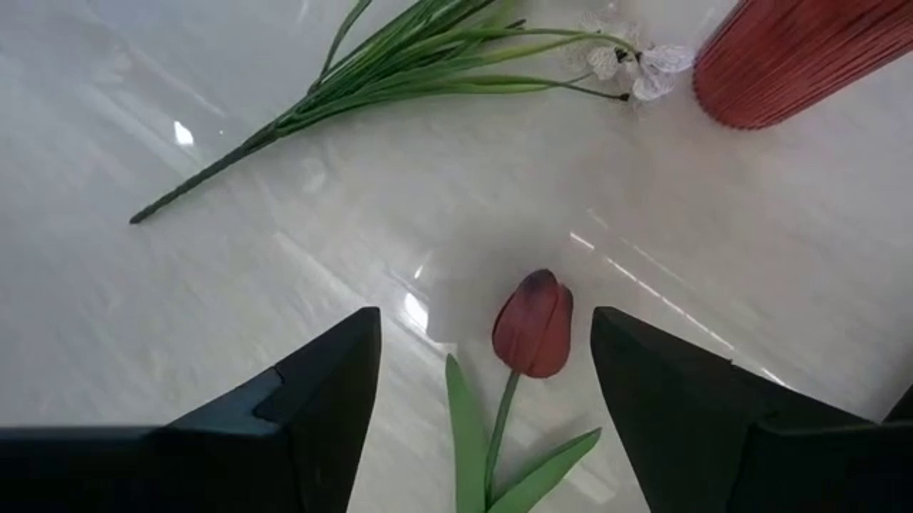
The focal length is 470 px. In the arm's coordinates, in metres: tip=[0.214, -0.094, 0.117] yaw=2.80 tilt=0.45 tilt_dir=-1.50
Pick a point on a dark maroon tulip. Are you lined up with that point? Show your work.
Dark maroon tulip: at (531, 335)
Where the gripper would land: (522, 306)
Gap right in the picture ≈ 0.003 m
Gap up in the picture ≈ -0.013 m
Picture right, in the arm's axes = (cos(yaw), sin(yaw)) = (cos(2.80), sin(2.80)) = (-0.942, 0.335)
Picture up, in the arm's axes = (-sin(yaw), cos(yaw)) = (-0.335, -0.942)
Move = gap right × picture right + gap up × picture up = 0.003 × (-0.942, 0.335) + (-0.013) × (-0.335, -0.942) = (0.002, 0.013) m
Target = tip + move = (0.214, -0.094) + (0.002, 0.013) = (0.216, -0.081) m
Distance to move = √(0.002² + 0.013²) = 0.013 m
Lined up (within 0.02 m)? 0.013 < 0.02, so yes
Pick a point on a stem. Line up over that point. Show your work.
Stem: at (515, 375)
Where the gripper would land: (522, 306)
Gap right in the picture ≈ -0.005 m
Gap up in the picture ≈ -0.034 m
Picture right, in the arm's axes = (cos(yaw), sin(yaw)) = (cos(2.80), sin(2.80)) = (-0.942, 0.335)
Picture up, in the arm's axes = (-sin(yaw), cos(yaw)) = (-0.335, -0.942)
Move = gap right × picture right + gap up × picture up = -0.005 × (-0.942, 0.335) + (-0.034) × (-0.335, -0.942) = (0.016, 0.030) m
Target = tip + move = (0.214, -0.094) + (0.016, 0.030) = (0.230, -0.064) m
Distance to move = √(0.016² + 0.030²) = 0.034 m
Lined up to begin with (within 0.02 m)? 0.034 ≥ 0.02, so no
